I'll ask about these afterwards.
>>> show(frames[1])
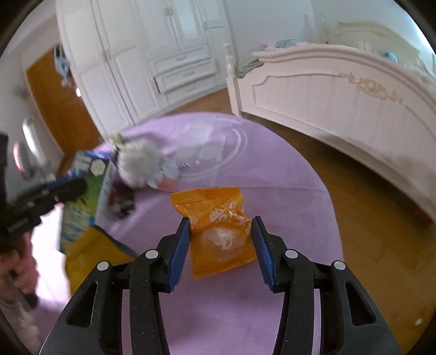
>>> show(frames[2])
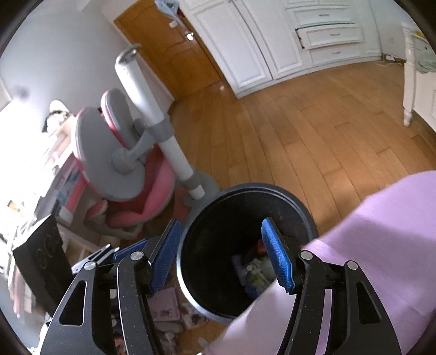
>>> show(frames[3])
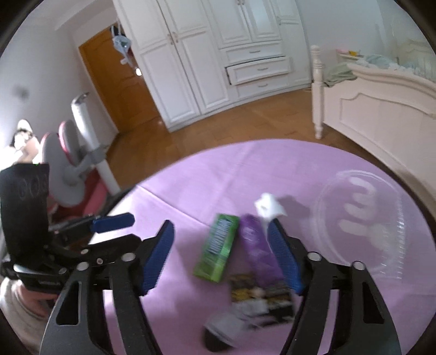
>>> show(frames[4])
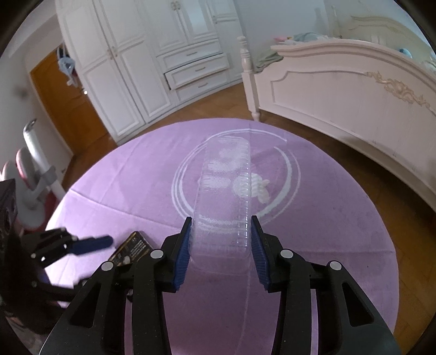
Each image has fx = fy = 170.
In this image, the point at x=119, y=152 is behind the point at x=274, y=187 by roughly 0.151 m.
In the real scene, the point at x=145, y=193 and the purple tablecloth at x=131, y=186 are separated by 0.041 m, point to point.
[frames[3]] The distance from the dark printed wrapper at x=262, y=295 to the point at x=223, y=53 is 2.053 m.
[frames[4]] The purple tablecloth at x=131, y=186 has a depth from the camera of 0.232 m.
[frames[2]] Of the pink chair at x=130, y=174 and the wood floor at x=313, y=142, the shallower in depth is the pink chair.
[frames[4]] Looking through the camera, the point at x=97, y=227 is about 0.193 m away.
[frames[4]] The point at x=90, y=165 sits 1.710 m from the camera.
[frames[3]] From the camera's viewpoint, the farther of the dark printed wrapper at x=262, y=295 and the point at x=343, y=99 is the point at x=343, y=99.
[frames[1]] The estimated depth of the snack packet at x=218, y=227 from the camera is 0.114 m.
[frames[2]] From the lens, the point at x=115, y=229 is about 0.636 m away.
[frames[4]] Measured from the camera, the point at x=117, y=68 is 1.260 m away.
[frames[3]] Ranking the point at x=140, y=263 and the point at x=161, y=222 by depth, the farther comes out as the point at x=161, y=222.
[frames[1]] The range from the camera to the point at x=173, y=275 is 0.070 m.
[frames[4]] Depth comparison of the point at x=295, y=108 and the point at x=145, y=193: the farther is the point at x=295, y=108.
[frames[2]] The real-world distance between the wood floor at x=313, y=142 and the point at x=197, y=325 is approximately 1.124 m.
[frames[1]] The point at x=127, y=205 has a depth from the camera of 0.206 m.
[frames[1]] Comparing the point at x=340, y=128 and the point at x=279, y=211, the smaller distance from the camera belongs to the point at x=279, y=211.
